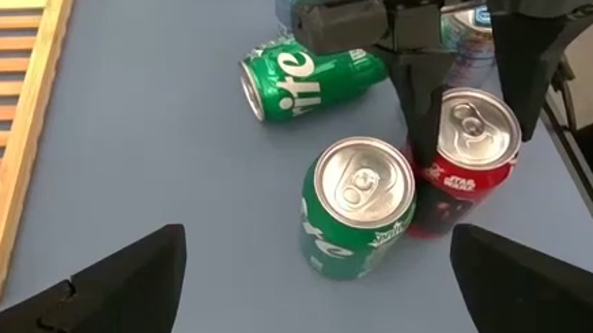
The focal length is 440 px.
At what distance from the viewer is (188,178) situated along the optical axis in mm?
376

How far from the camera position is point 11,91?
1.298 feet

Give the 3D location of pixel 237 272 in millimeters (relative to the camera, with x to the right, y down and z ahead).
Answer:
(-47, 84, 345)

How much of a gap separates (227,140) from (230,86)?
0.058 m

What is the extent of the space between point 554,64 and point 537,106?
28 mm

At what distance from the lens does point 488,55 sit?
11.69 inches

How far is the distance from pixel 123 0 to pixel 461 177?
1.266 feet

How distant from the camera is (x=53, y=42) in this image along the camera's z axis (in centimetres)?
41.4

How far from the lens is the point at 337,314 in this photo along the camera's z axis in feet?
1.101

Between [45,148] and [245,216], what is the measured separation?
0.191 meters

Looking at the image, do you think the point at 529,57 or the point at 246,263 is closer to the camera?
the point at 529,57

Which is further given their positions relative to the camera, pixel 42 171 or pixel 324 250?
pixel 42 171

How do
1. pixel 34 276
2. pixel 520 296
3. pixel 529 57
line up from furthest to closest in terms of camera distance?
pixel 34 276 > pixel 529 57 > pixel 520 296

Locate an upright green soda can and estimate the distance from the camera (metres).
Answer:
(357, 212), 0.243 metres

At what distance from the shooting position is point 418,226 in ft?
1.107

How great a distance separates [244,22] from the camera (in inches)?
17.68

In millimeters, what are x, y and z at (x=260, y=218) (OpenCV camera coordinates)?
(-30, 43, 365)

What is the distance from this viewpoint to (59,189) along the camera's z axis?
0.367 meters
